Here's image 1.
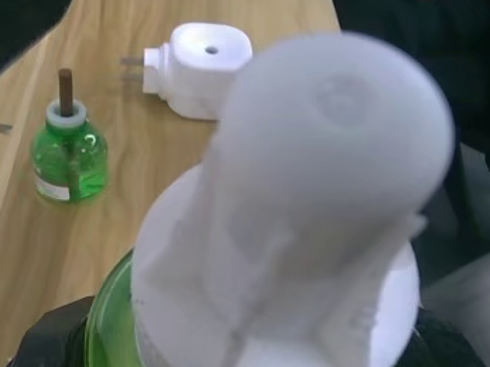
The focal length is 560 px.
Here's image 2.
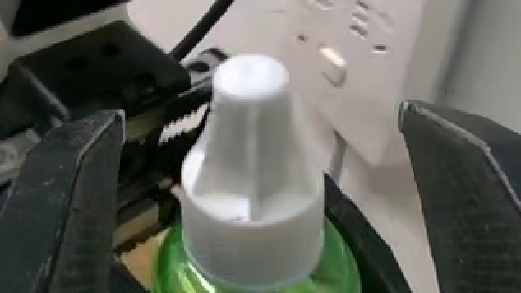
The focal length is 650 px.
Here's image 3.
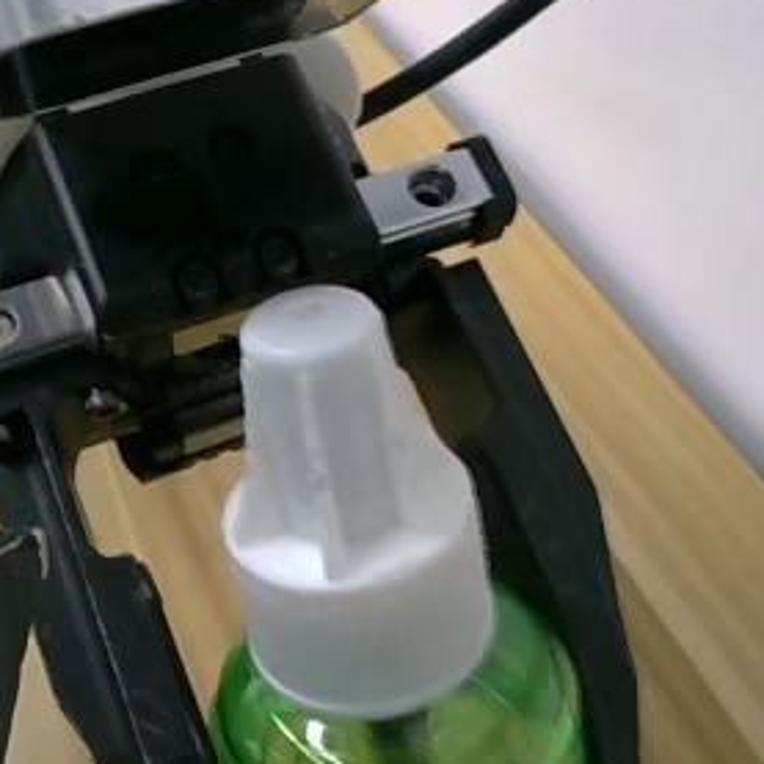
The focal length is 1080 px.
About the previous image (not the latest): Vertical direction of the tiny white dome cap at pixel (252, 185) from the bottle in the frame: up
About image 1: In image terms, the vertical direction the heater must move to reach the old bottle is down.
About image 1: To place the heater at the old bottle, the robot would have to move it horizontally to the left in the image.
